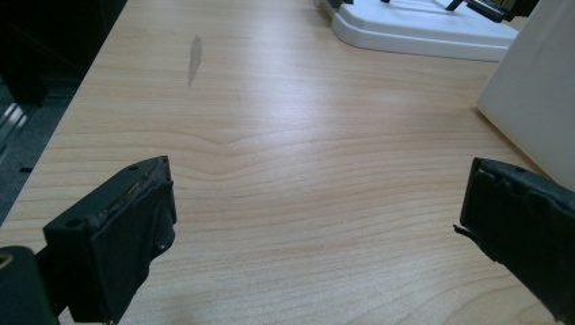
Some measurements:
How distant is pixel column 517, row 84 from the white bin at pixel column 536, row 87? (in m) 0.015 metres.
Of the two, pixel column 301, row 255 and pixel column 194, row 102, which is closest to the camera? Pixel column 301, row 255.
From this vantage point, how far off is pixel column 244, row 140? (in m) 0.200 metres.
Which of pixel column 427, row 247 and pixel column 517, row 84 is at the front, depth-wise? Pixel column 427, row 247.
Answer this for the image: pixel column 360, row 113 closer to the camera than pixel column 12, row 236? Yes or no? No.
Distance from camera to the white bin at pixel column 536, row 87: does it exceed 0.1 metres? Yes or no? Yes.
